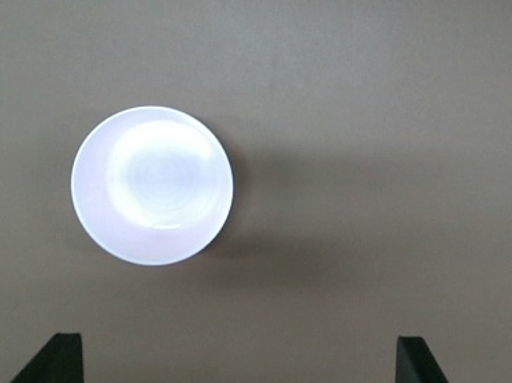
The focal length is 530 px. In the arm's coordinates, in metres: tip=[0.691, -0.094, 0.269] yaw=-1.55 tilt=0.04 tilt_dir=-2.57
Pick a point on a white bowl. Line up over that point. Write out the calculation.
White bowl: pixel (151, 179)
Spot straight below the gripper: (257, 181)
Error right in the image: about -0.088 m
Error up in the image: about 0.003 m
Image right, in the arm's axes = (cos(yaw), sin(yaw)) = (cos(-1.55), sin(-1.55)) = (0.021, -1.000)
Image up, in the arm's axes = (-sin(yaw), cos(yaw)) = (1.000, 0.021)
Move = error right * image right + error up * image up = -0.088 * (0.021, -1.000) + 0.003 * (1.000, 0.021) = (0.001, 0.088) m
New position = tip + move = (0.691, -0.094) + (0.001, 0.088) = (0.692, -0.006) m
Distance to move = sqrt(0.001^2 + 0.088^2) = 0.088 m
Already lined up (within 0.02 m)? 0.088 >= 0.02, so no
